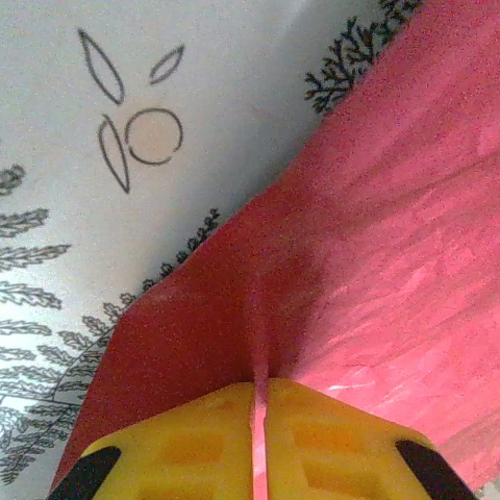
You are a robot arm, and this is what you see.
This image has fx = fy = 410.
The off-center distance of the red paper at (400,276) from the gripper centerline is 2.8cm right.
